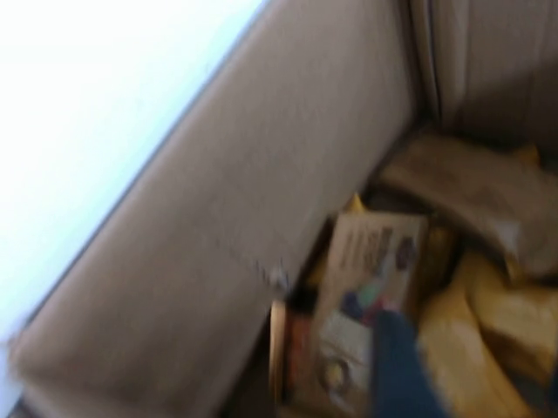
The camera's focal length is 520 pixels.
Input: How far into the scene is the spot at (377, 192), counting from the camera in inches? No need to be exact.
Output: Somewhere near 17 inches.
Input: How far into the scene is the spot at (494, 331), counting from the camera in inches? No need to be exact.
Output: Somewhere near 13 inches.
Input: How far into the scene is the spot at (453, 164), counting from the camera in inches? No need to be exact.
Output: Somewhere near 16 inches.
